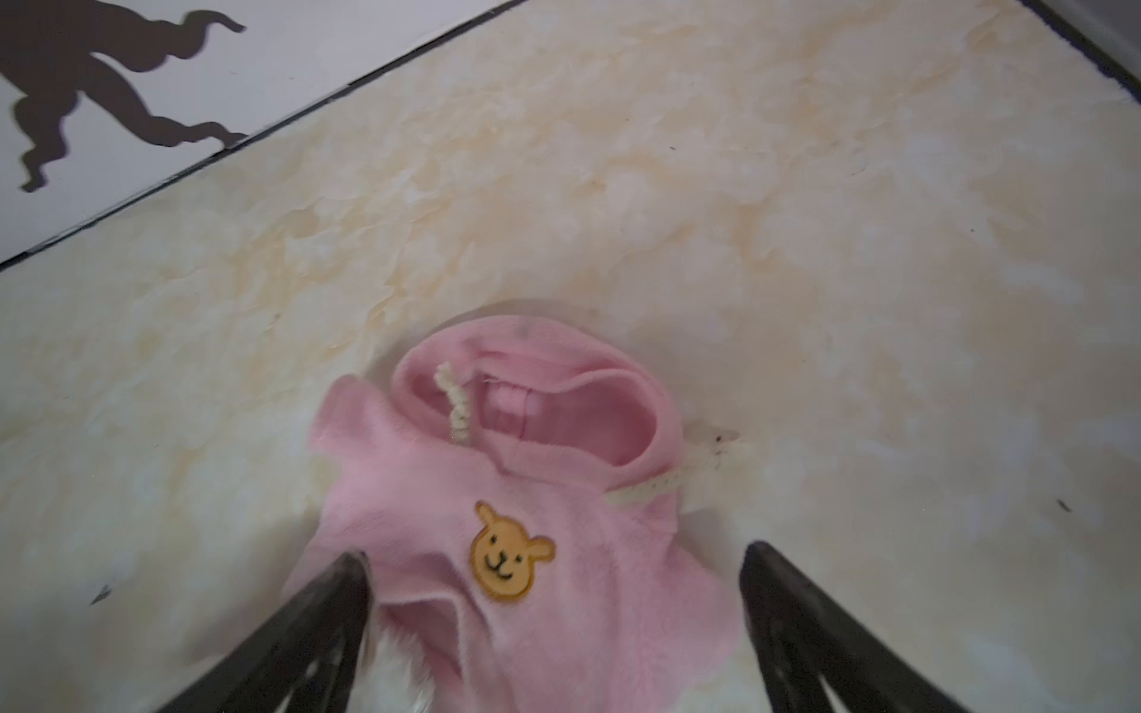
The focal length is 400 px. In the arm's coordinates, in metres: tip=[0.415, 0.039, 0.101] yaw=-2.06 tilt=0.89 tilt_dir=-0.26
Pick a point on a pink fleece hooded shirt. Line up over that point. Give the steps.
Pink fleece hooded shirt: pixel (552, 598)
Spot straight below the gripper: (601, 543)
Gap right in the picture ~ -0.024 m
Gap up in the picture ~ -0.021 m
Picture right, in the arm's axes = (cos(yaw), sin(yaw)) = (cos(-2.06), sin(-2.06)) = (-0.470, -0.883)
Picture up, in the arm's axes = (-sin(yaw), cos(yaw)) = (0.883, -0.470)
Move = gap right * picture right + gap up * picture up = -0.024 * (-0.470, -0.883) + (-0.021) * (0.883, -0.470) = (-0.007, 0.031) m
New position = tip + move = (0.415, 0.039) + (-0.007, 0.031) = (0.408, 0.070) m
Distance to move = sqrt((-0.007)**2 + 0.031**2) = 0.032 m
Already lined up (within 0.02 m)? 0.032 >= 0.02, so no
